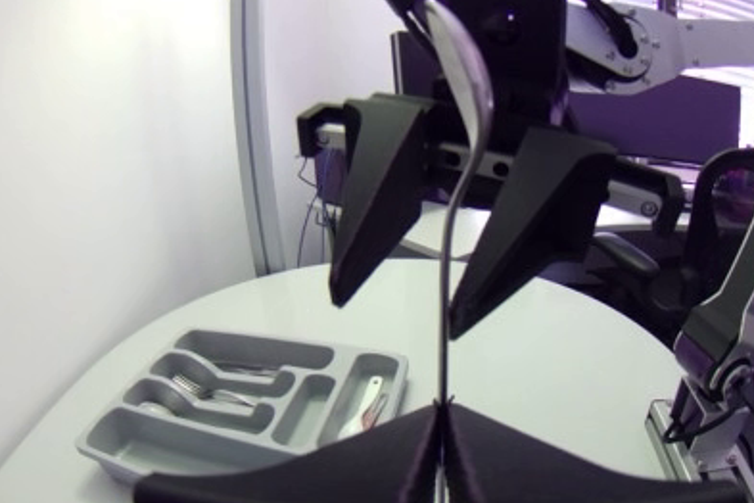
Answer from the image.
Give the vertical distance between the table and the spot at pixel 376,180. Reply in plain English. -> Its height is 330 millimetres.
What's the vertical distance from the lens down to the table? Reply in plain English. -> It's 354 millimetres up.
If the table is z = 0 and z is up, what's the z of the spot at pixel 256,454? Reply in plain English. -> Its height is 32 millimetres.
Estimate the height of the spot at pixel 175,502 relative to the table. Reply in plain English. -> Its height is 319 millimetres.
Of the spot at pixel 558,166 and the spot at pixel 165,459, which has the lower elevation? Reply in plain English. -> The spot at pixel 165,459 is lower.
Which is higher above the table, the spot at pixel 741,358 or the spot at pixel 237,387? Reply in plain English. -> It's the spot at pixel 741,358.
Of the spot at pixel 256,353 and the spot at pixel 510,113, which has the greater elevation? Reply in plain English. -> It's the spot at pixel 510,113.
